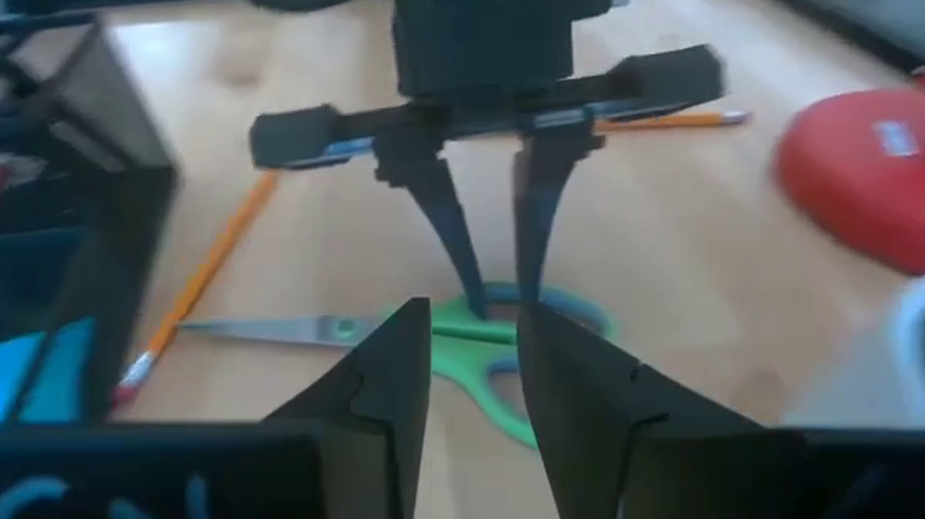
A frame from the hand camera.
If every pixel's x is replaced by the image width minus x, which side of the orange pencil near (704, 119) does the green-handled scissors near (474, 354) land on, right or left?
1: left 2: right
2: right
If a tool sweeps the green-handled scissors near (474, 354) leftward in the camera image, does the green-handled scissors near (474, 354) get closer to the orange pencil near (704, 119)?
1: yes 2: no
2: no
If a point cloud filter discards everything beyond a cutoff distance, which of the green-handled scissors near (474, 354) or the orange pencil near (704, 119) could survive while the other is cut?
1: the orange pencil 2: the green-handled scissors
2: the green-handled scissors
